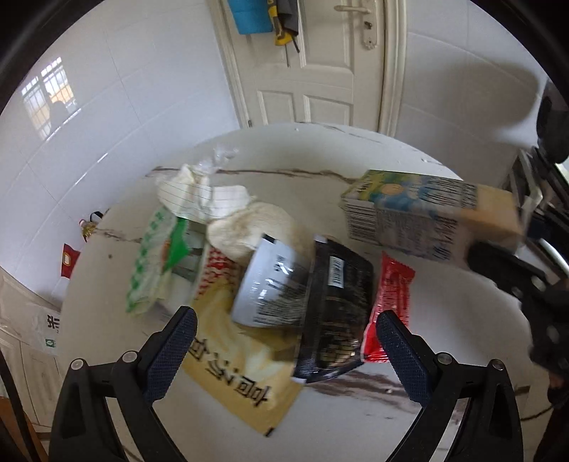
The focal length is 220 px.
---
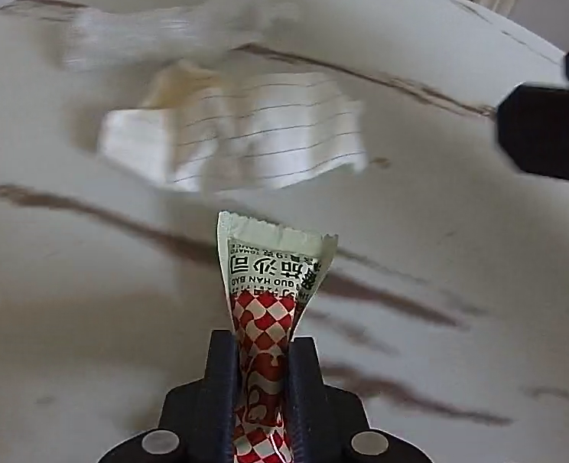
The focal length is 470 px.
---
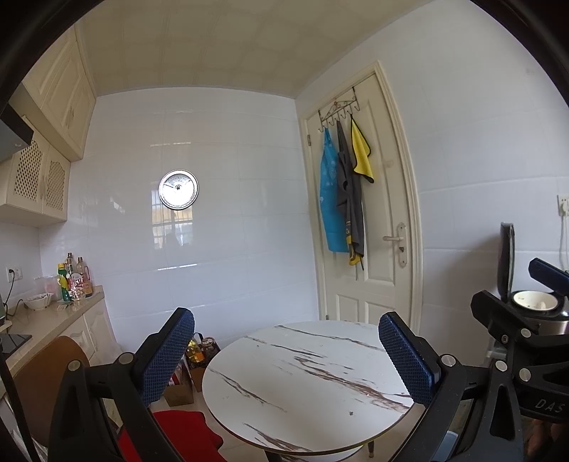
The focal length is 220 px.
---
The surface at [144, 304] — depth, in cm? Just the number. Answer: 104.1
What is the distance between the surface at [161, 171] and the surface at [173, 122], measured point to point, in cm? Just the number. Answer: 32.9
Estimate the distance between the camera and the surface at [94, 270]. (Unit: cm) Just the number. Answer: 90.5
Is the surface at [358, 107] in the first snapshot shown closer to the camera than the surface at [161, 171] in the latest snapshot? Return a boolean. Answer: true
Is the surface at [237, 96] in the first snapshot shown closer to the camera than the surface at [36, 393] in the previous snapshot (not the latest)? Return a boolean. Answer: false
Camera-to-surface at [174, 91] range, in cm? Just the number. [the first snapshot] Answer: 92.9
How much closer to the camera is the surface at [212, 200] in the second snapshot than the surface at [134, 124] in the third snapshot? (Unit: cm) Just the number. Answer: 81.2
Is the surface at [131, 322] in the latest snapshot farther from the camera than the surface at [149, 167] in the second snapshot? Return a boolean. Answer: true
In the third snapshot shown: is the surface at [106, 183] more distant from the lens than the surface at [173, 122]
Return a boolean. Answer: false
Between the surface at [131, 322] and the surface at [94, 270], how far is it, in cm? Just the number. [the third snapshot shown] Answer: 36.7
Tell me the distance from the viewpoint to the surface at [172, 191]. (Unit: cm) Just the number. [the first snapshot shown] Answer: 21.3
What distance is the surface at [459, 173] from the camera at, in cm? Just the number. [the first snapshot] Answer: 64.3
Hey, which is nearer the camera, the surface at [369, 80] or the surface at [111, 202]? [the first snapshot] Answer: surface at [369, 80]
